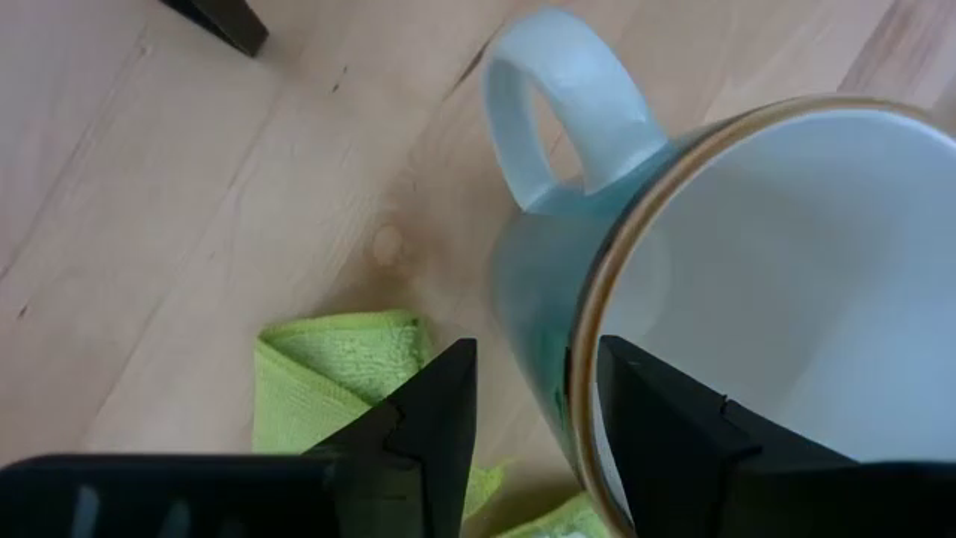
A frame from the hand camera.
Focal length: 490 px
Query: How much more forward travel do the fingers need to be level with the white-lined mug at (747, 313)? Reply in plain English.
Result: 3.4 cm in the pointing direction.
Query: Operator check: the white-lined mug at (747, 313) left or right of TCP? Reply in plain English.
Result: That's right.
